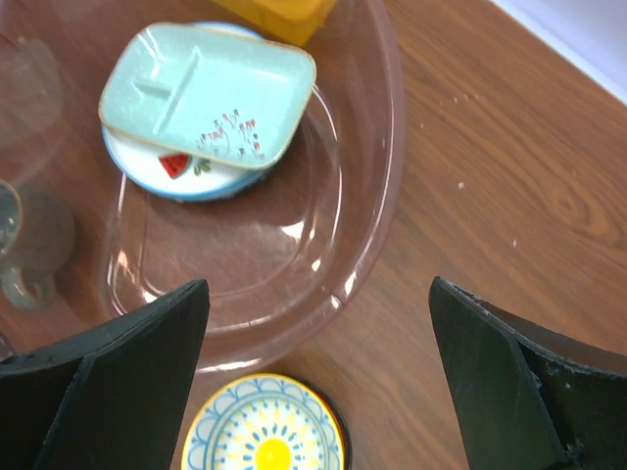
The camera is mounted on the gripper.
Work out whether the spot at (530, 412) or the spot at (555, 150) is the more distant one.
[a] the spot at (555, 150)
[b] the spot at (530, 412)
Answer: [a] the spot at (555, 150)
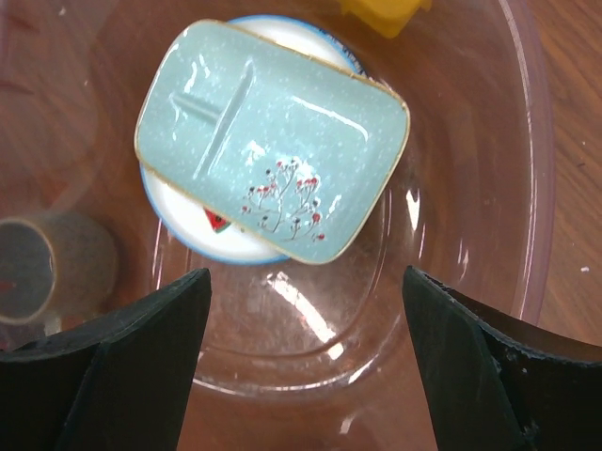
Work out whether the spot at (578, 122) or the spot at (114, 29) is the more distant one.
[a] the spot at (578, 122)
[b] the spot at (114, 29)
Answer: [b] the spot at (114, 29)
